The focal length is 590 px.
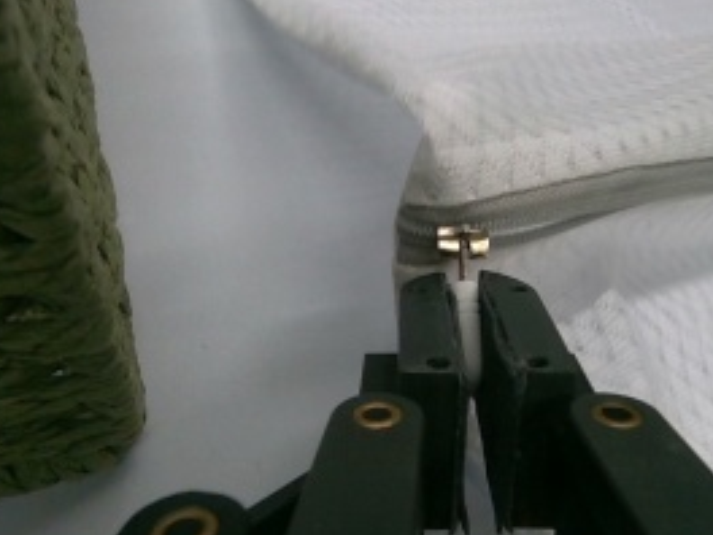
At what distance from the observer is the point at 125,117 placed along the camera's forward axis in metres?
0.167

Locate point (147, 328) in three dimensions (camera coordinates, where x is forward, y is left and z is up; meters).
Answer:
(0.123, 0.042, -0.013)

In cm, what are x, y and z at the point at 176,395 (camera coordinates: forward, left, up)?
(11.4, 3.4, -2.5)

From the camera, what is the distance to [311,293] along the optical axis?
0.135 m

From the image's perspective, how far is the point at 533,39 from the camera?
0.241 m

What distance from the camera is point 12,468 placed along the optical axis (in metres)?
0.091

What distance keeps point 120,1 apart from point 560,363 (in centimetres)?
19.9

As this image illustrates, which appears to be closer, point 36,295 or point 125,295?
point 36,295

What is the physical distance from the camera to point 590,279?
14.4 cm

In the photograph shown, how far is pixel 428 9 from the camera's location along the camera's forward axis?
24.1 cm

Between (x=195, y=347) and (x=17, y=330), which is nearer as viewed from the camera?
(x=17, y=330)

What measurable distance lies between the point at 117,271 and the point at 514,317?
7.3 centimetres

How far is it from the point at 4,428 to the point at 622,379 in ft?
0.364

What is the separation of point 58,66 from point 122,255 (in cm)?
4.6

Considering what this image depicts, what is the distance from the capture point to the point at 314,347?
0.411 ft

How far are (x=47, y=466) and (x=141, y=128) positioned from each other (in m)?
0.100

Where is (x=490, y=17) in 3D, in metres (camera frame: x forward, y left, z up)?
(0.246, -0.057, 0.105)

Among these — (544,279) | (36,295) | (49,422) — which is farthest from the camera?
(544,279)

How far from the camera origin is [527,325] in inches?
3.31

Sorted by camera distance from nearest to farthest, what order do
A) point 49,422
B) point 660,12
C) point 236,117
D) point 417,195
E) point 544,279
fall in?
1. point 49,422
2. point 417,195
3. point 544,279
4. point 236,117
5. point 660,12

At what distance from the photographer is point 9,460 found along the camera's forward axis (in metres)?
0.090

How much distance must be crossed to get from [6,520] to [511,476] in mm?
79

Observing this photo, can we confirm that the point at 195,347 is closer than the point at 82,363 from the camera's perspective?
No
